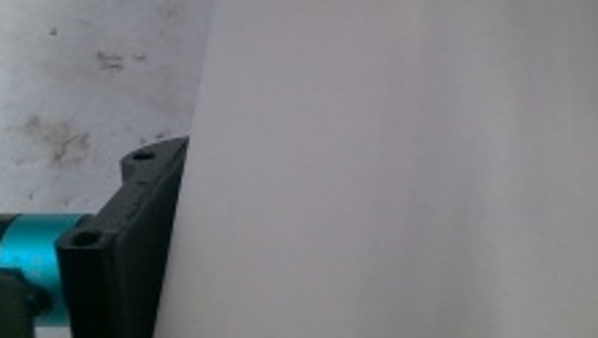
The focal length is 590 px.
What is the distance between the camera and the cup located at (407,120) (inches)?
2.7 inches
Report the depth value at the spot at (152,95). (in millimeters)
199 millimeters
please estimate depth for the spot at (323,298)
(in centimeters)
6.6 centimeters
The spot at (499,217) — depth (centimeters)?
6.6 centimeters
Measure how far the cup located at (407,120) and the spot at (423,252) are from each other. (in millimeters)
16 millimeters
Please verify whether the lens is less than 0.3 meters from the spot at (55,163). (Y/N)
Y
